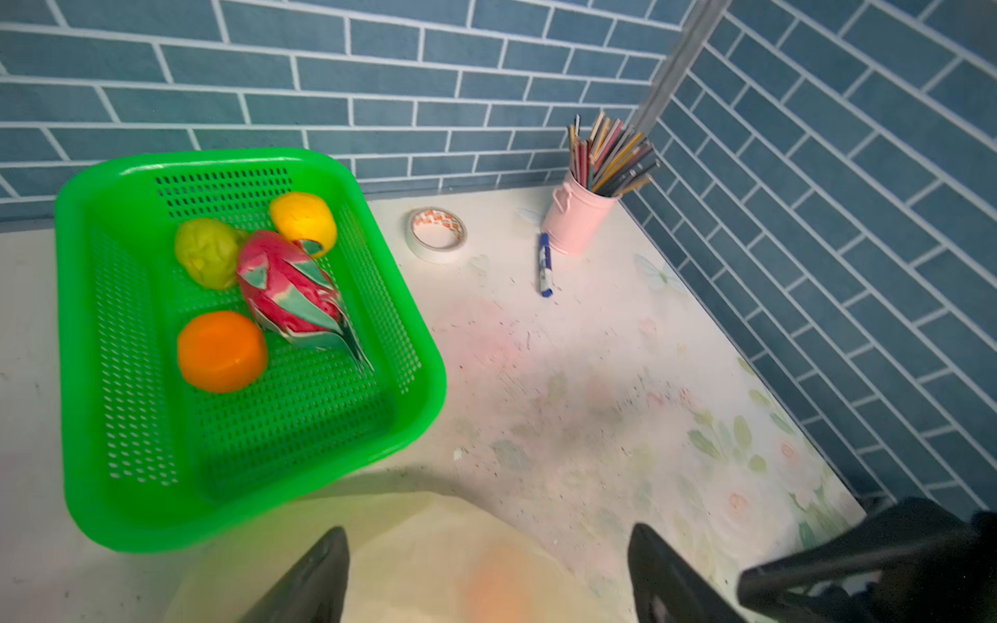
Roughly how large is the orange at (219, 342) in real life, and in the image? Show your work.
True size ≈ 7.6 cm
Endpoints: (215, 312), (228, 392)
Apparent size = √((228 - 215)² + (392 - 312)²) = 81 px
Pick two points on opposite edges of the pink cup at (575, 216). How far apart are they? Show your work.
True size ≈ 8.6 cm
Endpoints: (553, 202), (596, 231)
Apparent size = √((596 - 553)² + (231 - 202)²) = 52 px
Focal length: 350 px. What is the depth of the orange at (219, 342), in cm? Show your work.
Distance = focal length × true size / apparent size = 350 × 7.6 / 81 = 32.8 cm
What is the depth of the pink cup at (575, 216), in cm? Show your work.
Distance = focal length × true size / apparent size = 350 × 8.6 / 52 = 57.9 cm
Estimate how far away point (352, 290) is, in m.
0.447
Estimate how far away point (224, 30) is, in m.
0.366
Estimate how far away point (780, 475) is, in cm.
51.3
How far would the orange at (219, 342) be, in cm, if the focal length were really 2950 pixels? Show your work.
Distance = focal length × true size / apparent size = 2950 × 7.6 / 81 = 276.8 cm
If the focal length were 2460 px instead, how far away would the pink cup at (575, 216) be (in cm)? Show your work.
Distance = focal length × true size / apparent size = 2460 × 8.6 / 52 = 406.8 cm
